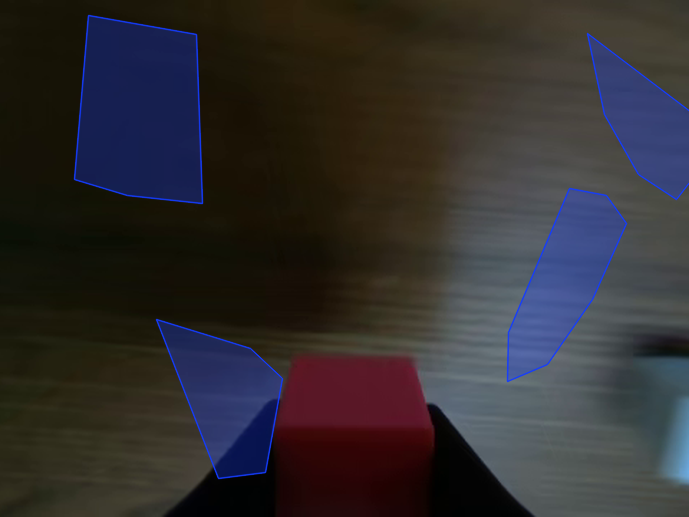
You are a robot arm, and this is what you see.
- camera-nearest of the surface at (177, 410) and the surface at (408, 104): The surface at (408, 104).
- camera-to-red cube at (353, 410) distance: 8 cm.
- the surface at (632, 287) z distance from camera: 14 cm.
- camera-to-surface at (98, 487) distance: 16 cm.
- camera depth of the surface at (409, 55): 13 cm.
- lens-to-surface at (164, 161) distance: 13 cm.
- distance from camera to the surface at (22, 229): 14 cm.
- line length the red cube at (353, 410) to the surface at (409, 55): 10 cm.
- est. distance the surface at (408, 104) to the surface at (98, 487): 16 cm.
